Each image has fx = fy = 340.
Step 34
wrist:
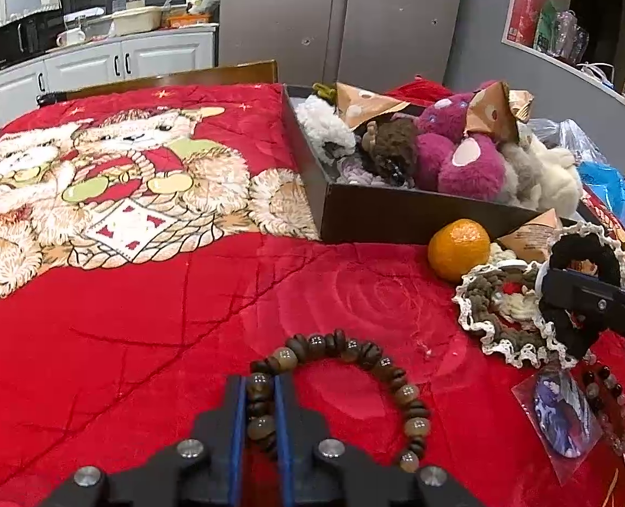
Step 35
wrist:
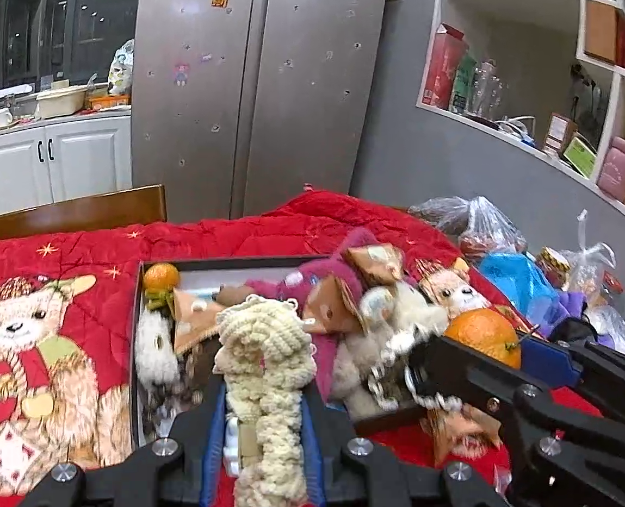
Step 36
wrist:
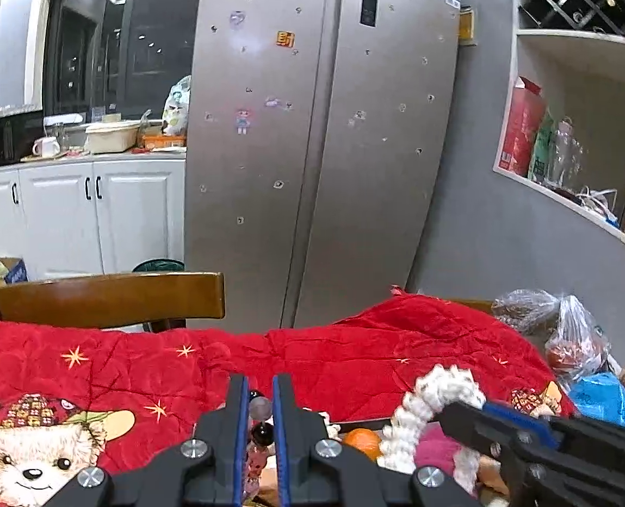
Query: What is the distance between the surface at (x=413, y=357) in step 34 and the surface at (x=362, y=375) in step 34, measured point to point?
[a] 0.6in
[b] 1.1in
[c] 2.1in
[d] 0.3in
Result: b
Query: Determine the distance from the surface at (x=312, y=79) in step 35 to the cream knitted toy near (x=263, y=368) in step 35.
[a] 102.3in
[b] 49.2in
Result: b
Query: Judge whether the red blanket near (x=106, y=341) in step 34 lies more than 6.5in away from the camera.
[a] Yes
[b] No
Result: b
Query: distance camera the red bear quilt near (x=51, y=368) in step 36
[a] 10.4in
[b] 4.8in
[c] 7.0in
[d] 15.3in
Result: a
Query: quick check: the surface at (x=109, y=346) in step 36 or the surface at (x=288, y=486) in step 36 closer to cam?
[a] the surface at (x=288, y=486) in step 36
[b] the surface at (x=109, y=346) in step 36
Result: a
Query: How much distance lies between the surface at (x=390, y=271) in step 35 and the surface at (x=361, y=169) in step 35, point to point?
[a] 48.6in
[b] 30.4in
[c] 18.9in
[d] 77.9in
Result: a
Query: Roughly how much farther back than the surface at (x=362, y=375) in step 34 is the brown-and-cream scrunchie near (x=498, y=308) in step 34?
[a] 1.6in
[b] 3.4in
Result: a
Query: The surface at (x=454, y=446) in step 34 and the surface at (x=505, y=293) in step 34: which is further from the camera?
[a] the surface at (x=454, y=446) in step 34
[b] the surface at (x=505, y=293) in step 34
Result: b
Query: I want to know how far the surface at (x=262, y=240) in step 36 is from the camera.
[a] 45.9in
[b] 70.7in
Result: a
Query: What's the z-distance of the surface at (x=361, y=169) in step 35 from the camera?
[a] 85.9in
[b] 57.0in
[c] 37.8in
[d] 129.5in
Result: b
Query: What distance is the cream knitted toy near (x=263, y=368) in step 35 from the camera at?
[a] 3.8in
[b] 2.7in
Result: a
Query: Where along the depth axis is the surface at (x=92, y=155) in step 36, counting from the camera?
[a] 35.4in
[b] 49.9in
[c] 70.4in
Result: b
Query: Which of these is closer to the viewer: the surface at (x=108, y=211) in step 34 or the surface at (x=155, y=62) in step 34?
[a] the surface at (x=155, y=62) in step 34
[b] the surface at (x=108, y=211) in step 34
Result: b
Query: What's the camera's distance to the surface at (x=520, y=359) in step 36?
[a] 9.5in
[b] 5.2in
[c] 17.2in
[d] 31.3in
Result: c
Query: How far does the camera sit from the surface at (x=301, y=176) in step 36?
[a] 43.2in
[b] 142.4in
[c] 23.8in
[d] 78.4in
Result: a
